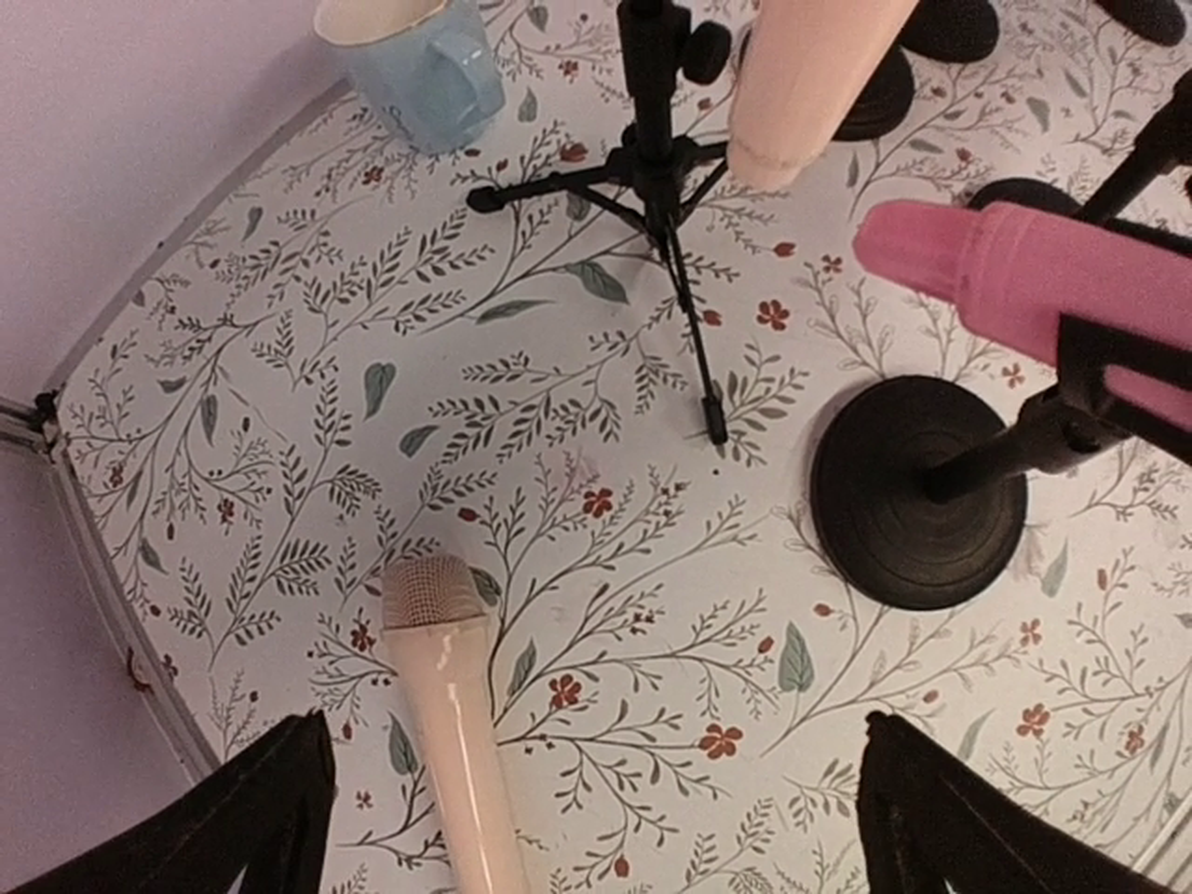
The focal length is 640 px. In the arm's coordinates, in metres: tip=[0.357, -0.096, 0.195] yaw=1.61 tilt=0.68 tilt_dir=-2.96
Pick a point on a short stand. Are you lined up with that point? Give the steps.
Short stand: pixel (917, 503)
Spot straight below the gripper: (642, 647)
Error right in the picture ≈ 0.128 m
Error up in the picture ≈ 0.061 m
Picture right, in the arm's axes = (cos(yaw), sin(yaw)) = (cos(1.61), sin(1.61)) = (-0.039, 0.999)
Picture up, in the arm's axes = (-sin(yaw), cos(yaw)) = (-0.999, -0.039)
Move = error right · picture right + error up · picture up = 0.128 · (-0.039, 0.999) + 0.061 · (-0.999, -0.039) = (-0.066, 0.125) m
New position = tip + move = (0.357, -0.096) + (-0.066, 0.125) = (0.291, 0.029) m
Distance to move = √((-0.066)² + 0.125²) = 0.141 m
Lined up (within 0.02 m)? 0.141 ≥ 0.02, so no
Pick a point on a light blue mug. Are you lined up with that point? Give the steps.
Light blue mug: pixel (419, 56)
Spot straight below the gripper: (642, 647)
Error right in the picture ≈ -0.094 m
Error up in the picture ≈ 0.269 m
Picture right, in the arm's axes = (cos(yaw), sin(yaw)) = (cos(1.61), sin(1.61)) = (-0.039, 0.999)
Picture up, in the arm's axes = (-sin(yaw), cos(yaw)) = (-0.999, -0.039)
Move = error right · picture right + error up · picture up = -0.094 · (-0.039, 0.999) + 0.269 · (-0.999, -0.039) = (-0.265, -0.104) m
New position = tip + move = (0.357, -0.096) + (-0.265, -0.104) = (0.092, -0.200) m
Distance to move = √((-0.265)² + (-0.104)²) = 0.285 m
Lined up (within 0.02 m)? 0.285 ≥ 0.02, so no
